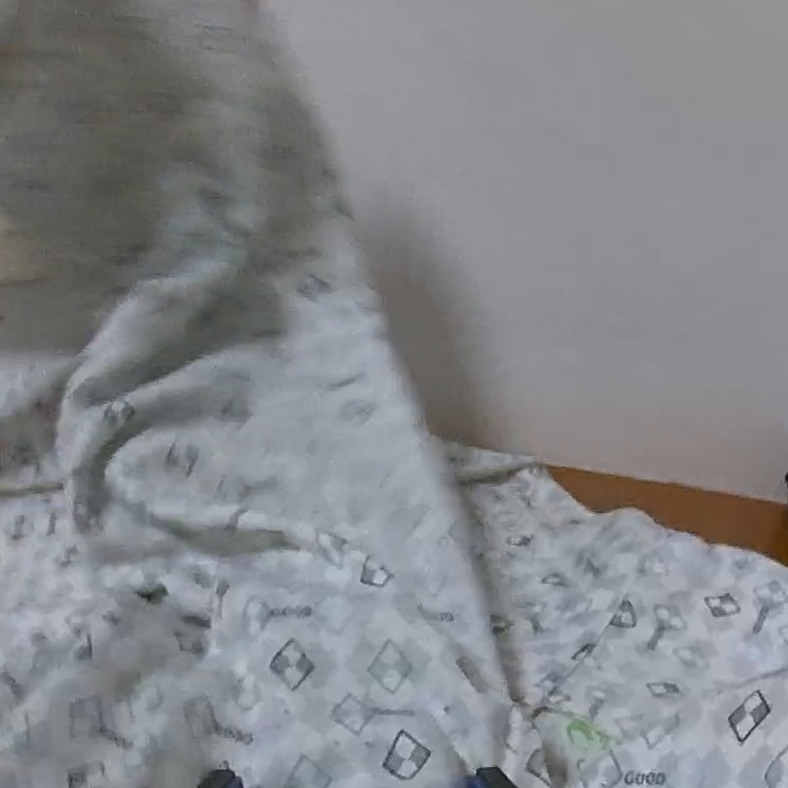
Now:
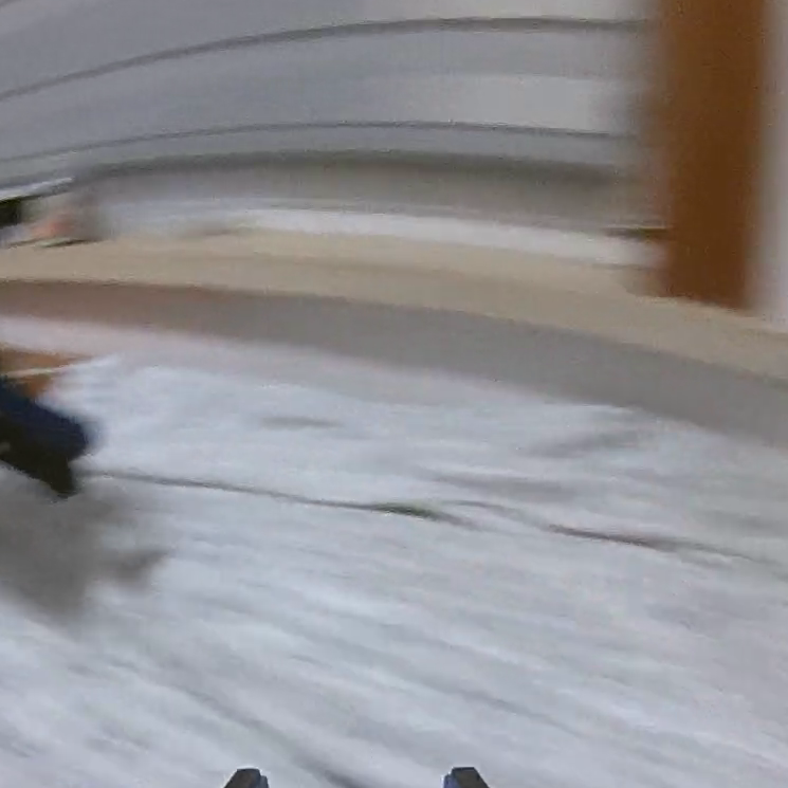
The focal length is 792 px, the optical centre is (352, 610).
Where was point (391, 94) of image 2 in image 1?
out of view
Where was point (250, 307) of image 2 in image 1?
out of view
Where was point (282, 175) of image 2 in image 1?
out of view
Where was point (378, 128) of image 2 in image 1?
out of view
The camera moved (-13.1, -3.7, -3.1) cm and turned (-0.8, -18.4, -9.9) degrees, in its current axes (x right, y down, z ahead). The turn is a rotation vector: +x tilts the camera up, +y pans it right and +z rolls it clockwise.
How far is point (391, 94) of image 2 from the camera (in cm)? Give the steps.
Match in image 1: out of view, so can't triangulate
Depth ~ 48.8 cm
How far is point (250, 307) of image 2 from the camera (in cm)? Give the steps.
Match in image 1: out of view, so can't triangulate
Depth ~ 58.1 cm
